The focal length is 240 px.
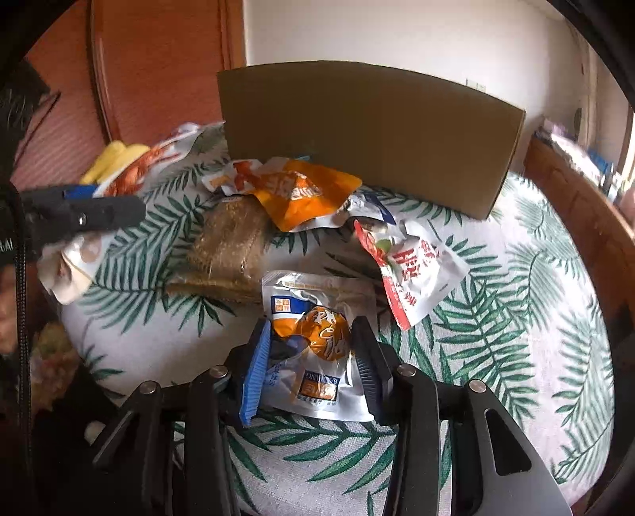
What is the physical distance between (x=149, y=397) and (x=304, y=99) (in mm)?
236

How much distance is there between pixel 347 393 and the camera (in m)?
0.095

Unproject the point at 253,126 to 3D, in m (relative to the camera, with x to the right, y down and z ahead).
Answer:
(-0.062, -0.146, 0.227)

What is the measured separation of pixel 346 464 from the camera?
0.080 m

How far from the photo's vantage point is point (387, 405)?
0.064m

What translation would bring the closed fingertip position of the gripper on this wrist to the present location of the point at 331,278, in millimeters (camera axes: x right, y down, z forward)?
(11, -27, 15)

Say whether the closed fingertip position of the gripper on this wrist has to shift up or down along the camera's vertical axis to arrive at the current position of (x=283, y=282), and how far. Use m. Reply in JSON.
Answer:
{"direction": "up", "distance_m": 0.026}

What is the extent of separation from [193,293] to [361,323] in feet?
0.330

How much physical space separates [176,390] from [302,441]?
0.059 metres

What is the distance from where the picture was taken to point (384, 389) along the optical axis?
0.067 m

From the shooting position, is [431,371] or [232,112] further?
[232,112]

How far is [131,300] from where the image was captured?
139 millimetres

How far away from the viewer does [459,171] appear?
0.177 metres

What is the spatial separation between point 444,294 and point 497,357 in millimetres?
56

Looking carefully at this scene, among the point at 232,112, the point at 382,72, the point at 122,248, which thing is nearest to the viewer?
the point at 382,72

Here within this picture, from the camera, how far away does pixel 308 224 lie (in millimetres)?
159

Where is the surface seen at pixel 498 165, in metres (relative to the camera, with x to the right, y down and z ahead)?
(0.163, -0.085, 0.153)

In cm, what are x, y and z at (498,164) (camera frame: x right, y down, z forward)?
(16.3, -8.6, 15.3)

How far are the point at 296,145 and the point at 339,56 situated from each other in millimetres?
1898

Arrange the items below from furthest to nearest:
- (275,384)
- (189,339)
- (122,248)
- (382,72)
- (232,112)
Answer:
(232,112) → (122,248) → (382,72) → (189,339) → (275,384)

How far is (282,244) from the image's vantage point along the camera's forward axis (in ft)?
0.576

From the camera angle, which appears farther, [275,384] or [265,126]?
[265,126]

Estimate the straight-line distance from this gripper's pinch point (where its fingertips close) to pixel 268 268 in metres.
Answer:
0.053

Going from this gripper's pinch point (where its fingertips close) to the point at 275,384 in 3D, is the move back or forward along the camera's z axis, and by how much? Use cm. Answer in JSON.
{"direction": "back", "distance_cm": 3.3}

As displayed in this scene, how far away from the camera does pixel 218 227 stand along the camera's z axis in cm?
15.7

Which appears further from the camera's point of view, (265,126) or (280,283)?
(265,126)

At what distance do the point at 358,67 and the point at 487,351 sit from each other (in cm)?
22.4
